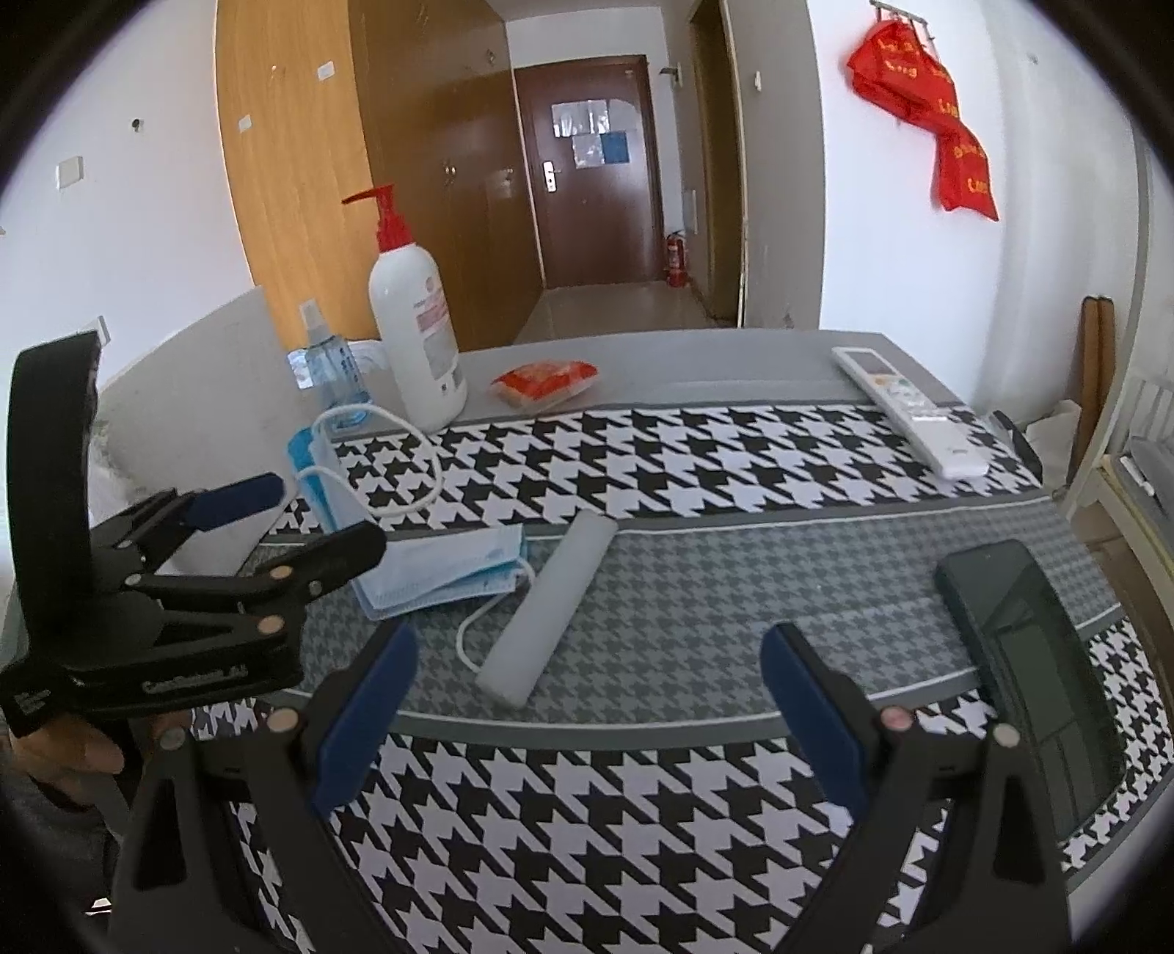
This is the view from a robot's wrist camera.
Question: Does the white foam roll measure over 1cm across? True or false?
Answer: True

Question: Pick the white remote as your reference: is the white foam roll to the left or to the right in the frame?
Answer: Left

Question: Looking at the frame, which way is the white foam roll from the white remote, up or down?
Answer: Down

